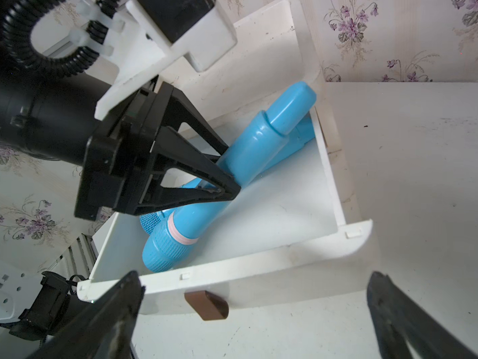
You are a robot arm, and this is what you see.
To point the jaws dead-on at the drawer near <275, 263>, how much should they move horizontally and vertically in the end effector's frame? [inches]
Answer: 0.6 in to the right, then 1.4 in down
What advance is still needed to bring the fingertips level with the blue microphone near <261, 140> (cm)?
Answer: 9.0 cm
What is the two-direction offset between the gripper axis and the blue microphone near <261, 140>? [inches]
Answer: 0.3 in to the right, then 0.9 in up
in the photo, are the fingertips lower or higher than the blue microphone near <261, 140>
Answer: lower
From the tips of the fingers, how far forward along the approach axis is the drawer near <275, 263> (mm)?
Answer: 39 mm
